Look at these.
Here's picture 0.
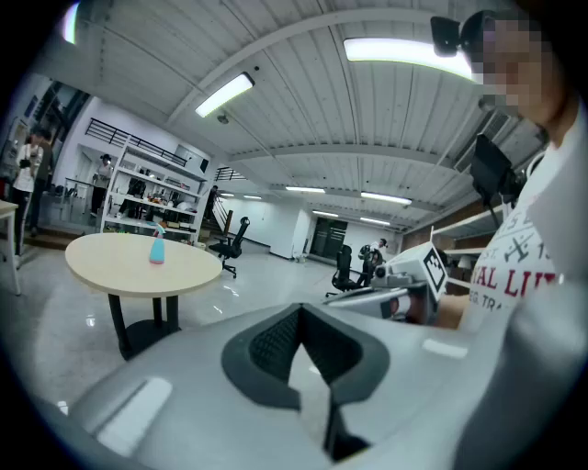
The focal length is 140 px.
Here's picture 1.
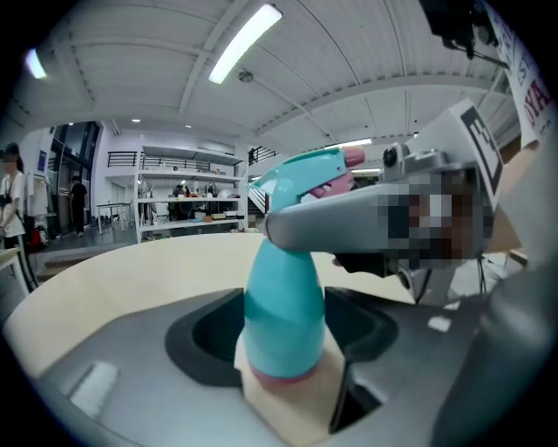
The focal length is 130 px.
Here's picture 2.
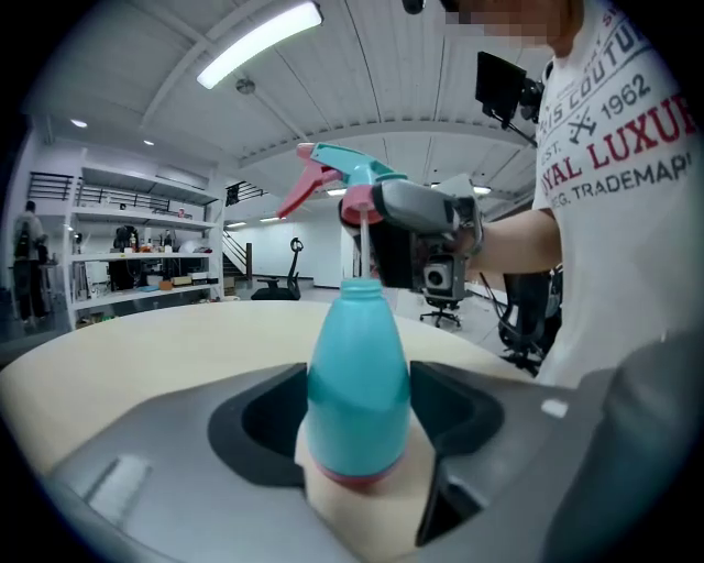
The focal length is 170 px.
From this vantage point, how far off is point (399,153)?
2.39 m, roughly.

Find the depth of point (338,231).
Roughly 5.05 m.

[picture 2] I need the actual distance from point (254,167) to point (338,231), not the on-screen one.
Straight line: 2.90 m.

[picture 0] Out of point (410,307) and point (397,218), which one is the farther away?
The more distant is point (397,218).

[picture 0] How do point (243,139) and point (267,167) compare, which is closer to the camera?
I'd say point (243,139).

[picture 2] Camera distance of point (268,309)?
I'd estimate 0.52 m.

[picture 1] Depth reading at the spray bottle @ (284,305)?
The spray bottle @ (284,305) sits about 0.07 m away.

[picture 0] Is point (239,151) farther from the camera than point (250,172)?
nope

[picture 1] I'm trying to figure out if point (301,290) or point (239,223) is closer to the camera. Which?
That's point (301,290).

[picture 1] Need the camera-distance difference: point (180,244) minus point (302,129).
Estimated -2.44 m.

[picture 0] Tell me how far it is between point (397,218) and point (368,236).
Close to 1.33 m.

